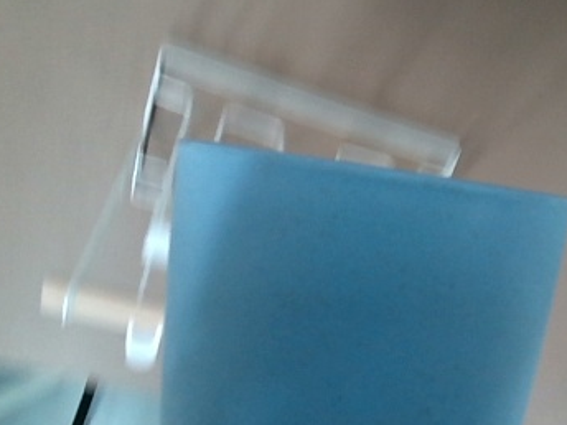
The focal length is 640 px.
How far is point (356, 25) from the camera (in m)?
0.414
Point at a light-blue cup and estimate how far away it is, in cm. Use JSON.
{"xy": [358, 312], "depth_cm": 10.9}
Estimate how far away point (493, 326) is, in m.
0.114
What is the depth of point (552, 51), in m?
0.429
